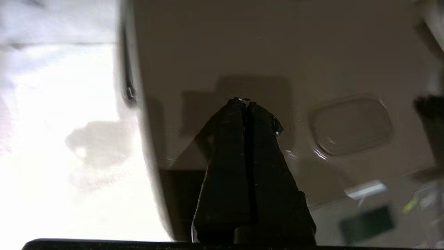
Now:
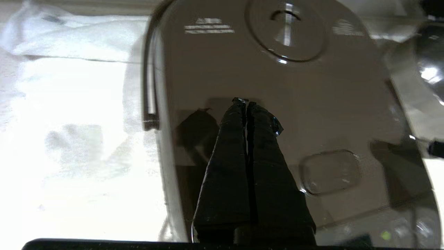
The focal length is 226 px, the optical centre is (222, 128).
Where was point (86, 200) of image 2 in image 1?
[86, 187]
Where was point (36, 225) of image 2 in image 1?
[39, 215]
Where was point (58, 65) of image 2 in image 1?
[44, 52]
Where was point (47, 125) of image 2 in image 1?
[39, 115]
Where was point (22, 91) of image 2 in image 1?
[11, 81]
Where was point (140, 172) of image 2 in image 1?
[138, 156]
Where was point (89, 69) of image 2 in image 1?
[77, 53]
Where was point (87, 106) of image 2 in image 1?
[78, 92]
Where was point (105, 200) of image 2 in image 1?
[105, 186]
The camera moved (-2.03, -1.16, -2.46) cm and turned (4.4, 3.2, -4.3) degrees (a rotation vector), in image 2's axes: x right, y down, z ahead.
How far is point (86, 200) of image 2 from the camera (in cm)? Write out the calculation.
In image 1: (86, 187)
Lens distortion: small
Without the rotation = (86, 187) rotated by (-4.4, -3.2, 4.3) degrees = (60, 197)
Parallax in x = 60 - 86 = -26 px
Pixels from centre = 60 - 222 = -162 px
Depth = (focal length * move right - pixels from centre * move ahead) / parallax = (226 * (-2.03) - (-162) * (-2.46)) / (-26) = (-458.78 - 398.52) / (-26) = -857.3 / (-26) = 33.0 cm
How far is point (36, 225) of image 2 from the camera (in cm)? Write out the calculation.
In image 1: (39, 215)
Lens distortion: small
Without the rotation = (39, 215) rotated by (-4.4, -3.2, 4.3) degrees = (3, 225)
Parallax in x = 3 - 36 = -33 px
Pixels from centre = 3 - 222 = -219 px
Depth = (focal length * move right - pixels from centre * move ahead) / parallax = (226 * (-2.03) - (-219) * (-2.46)) / (-33) = (-458.78 - 538.74) / (-33) = -997.52 / (-33) = 30.2 cm
